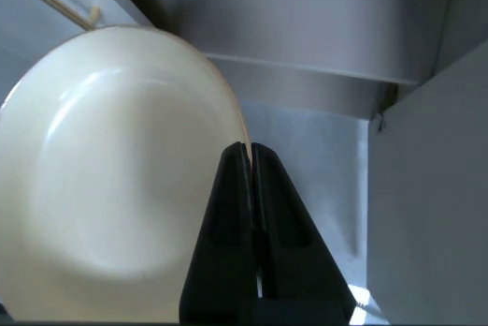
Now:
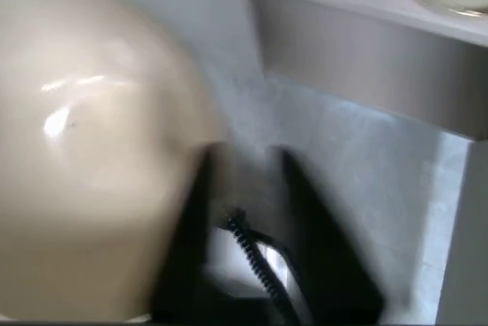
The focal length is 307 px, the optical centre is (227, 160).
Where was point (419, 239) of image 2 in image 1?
[354, 202]
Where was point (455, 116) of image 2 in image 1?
[352, 107]
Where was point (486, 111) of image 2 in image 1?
[371, 100]
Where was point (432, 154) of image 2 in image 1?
[354, 136]
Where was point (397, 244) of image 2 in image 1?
[339, 209]
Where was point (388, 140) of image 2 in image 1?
[320, 130]
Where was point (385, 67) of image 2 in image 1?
[299, 79]
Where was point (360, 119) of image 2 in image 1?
[297, 118]
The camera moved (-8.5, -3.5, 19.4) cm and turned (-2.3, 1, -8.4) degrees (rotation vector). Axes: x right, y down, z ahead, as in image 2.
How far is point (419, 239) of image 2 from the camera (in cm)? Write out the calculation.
In image 1: (354, 202)
Lens distortion: small
With the camera's turn undone = (354, 202) rotated by (2.3, -1, 8.4) degrees = (341, 207)
Parallax in x = 341 - 419 = -78 px
Pixels from centre = 341 - 227 = 114 px
Depth = (focal length * move right - pixels from centre * move ahead) / parallax = (307 * (-8.5) - 114 * 19.4) / (-78) = (-2609.5 - 2211.6) / (-78) = -4821.1 / (-78) = 61.8 cm
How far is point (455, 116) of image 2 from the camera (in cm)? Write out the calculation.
In image 1: (352, 107)
Lens distortion: small
With the camera's turn undone = (352, 107) rotated by (2.3, -1, 8.4) degrees = (354, 113)
Parallax in x = 354 - 455 = -101 px
Pixels from centre = 354 - 227 = 127 px
Depth = (focal length * move right - pixels from centre * move ahead) / parallax = (307 * (-8.5) - 127 * 19.4) / (-101) = (-2609.5 - 2463.8) / (-101) = -5073.3 / (-101) = 50.2 cm
